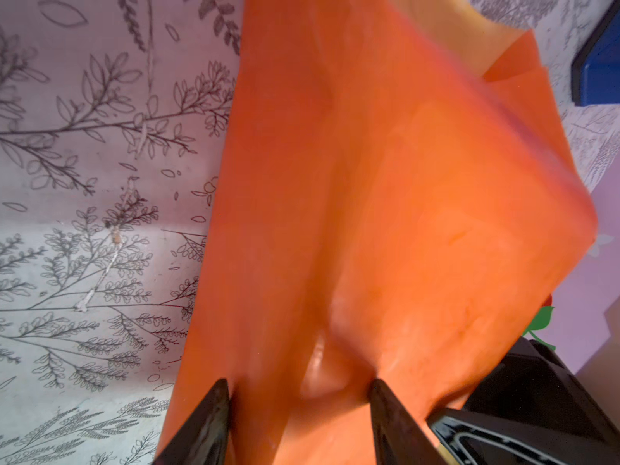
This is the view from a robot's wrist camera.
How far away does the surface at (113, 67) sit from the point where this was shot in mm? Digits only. 88
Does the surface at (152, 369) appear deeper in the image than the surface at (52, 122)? yep
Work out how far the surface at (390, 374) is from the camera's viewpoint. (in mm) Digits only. 100
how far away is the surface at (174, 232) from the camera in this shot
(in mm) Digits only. 121
